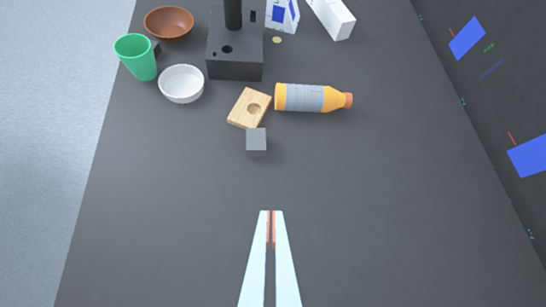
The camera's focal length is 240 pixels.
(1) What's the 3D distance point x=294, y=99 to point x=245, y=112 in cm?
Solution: 9.4
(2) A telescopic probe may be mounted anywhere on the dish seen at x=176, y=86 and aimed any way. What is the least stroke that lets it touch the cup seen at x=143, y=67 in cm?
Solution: 1.7
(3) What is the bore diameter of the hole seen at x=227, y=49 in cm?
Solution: 2.2
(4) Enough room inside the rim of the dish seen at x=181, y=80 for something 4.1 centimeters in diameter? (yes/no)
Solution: yes
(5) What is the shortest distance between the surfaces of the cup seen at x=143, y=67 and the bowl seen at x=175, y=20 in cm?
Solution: 4.5
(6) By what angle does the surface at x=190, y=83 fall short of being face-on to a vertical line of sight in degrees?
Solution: 0
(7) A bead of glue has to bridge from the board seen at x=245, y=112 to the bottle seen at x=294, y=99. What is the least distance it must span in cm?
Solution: 0.6
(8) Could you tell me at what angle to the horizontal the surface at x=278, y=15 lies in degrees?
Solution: 90
